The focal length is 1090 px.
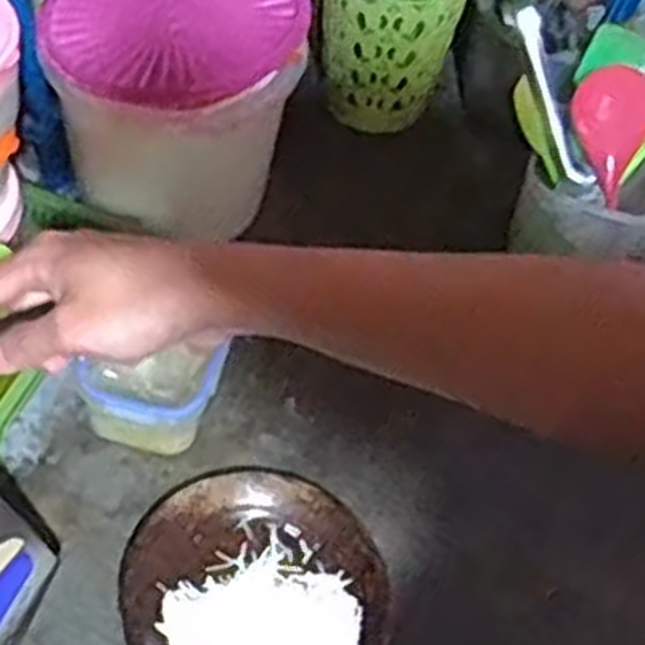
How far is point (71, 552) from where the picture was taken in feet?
2.63

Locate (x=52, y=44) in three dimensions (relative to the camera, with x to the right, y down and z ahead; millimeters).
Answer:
(-205, -211, 810)

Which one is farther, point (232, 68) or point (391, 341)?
point (232, 68)

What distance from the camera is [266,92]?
0.82 metres

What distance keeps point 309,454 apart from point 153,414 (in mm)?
154

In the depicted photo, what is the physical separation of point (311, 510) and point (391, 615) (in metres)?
0.10

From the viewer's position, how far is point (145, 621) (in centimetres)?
76.3

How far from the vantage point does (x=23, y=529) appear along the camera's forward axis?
70.6 centimetres

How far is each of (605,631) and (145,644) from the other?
0.34 meters

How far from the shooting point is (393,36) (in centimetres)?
96.0

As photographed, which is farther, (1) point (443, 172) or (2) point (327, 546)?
(1) point (443, 172)

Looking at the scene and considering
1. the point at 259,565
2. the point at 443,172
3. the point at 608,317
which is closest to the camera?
the point at 608,317

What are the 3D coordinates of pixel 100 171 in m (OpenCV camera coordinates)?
(-0.184, -0.125, 0.889)

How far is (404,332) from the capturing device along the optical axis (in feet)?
1.62

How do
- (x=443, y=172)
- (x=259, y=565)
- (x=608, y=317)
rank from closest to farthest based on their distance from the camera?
(x=608, y=317)
(x=259, y=565)
(x=443, y=172)

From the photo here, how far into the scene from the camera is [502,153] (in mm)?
1052

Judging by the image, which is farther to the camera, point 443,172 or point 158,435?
point 443,172

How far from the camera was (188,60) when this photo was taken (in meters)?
0.81

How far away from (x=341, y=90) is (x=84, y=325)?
25.06 inches

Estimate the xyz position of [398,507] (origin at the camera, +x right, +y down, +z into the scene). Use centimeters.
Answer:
(5.8, 14.4, 86.3)

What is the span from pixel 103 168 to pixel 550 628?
496 millimetres

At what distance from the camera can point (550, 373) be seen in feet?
1.59

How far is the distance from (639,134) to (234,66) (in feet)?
1.17
